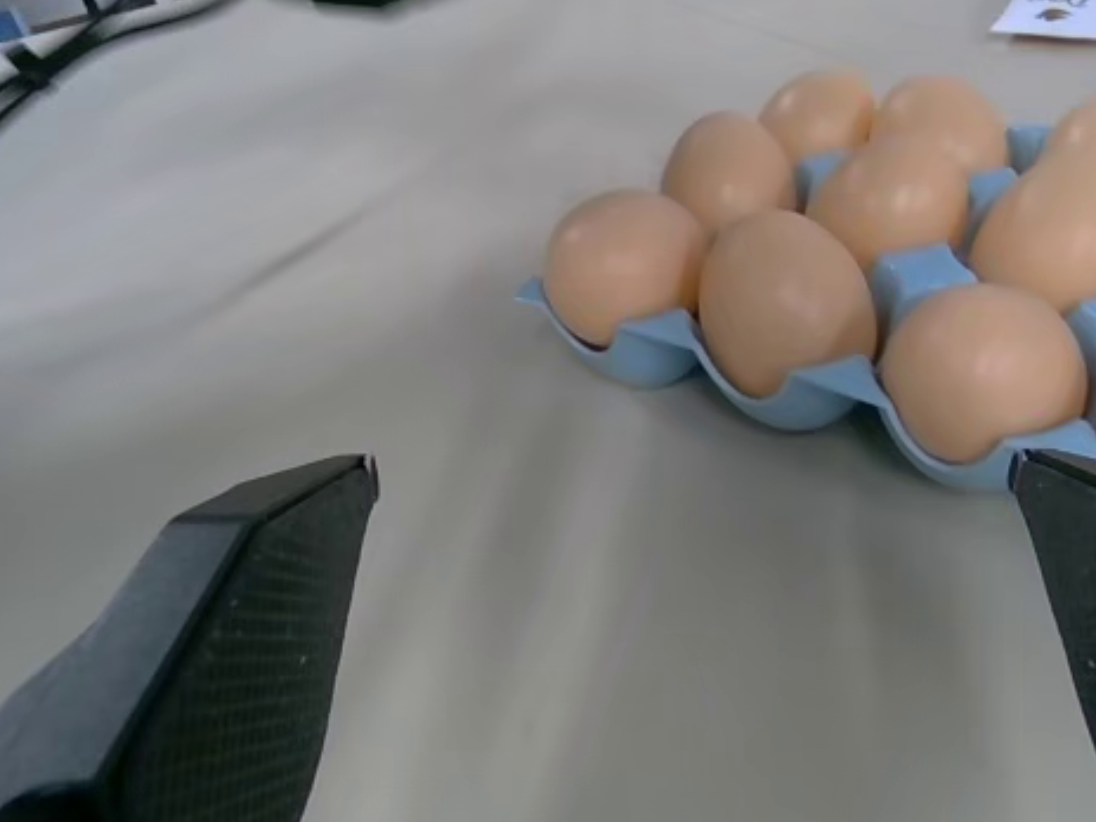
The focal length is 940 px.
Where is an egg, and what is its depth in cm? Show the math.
Position in the image: (787, 303)
Opposite edges: (702, 327), (859, 269)
Span in the image = sqrt((859 - 702)^2 + (327 - 269)^2) = 167 px
Real span: about 4.1 cm
Distance from the camera = focal length * real span / span in the image = 940 * 4.1 / 167 = 23.1 cm
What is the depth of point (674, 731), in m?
0.177
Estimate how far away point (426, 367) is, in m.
0.281
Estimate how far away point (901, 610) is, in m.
0.192
